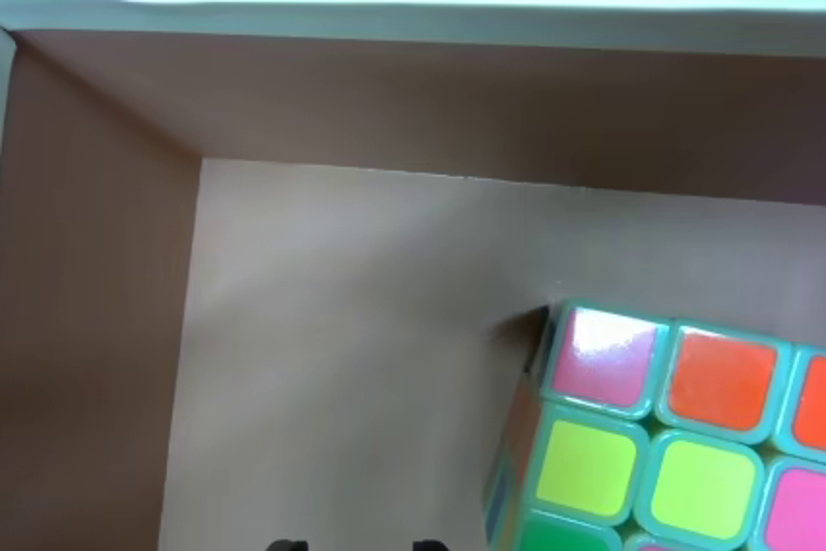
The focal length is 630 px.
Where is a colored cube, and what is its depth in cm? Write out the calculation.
Location: (726, 377)
Edges: (666, 368), (781, 396)
Apparent size = √((781 - 666)² + (396 - 368)²) = 118 px
True size ≈ 1.9 cm
Distance from the camera = focal length · true size / apparent size = 630 · 1.9 / 118 = 10.1 cm
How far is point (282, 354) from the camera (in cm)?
18.1
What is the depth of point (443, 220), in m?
0.172
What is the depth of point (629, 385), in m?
0.108
